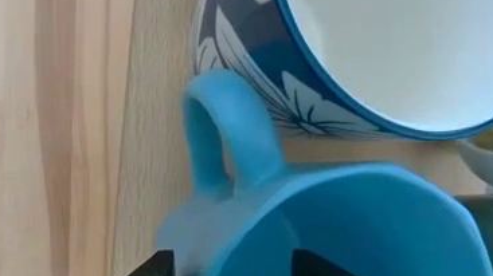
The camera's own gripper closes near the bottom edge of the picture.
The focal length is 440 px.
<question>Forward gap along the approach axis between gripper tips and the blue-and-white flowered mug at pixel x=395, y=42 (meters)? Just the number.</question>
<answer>0.006</answer>
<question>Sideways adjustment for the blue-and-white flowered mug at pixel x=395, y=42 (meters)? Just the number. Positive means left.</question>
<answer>-0.034</answer>
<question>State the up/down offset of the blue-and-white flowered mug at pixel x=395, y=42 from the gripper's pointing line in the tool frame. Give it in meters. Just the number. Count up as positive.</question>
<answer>+0.053</answer>
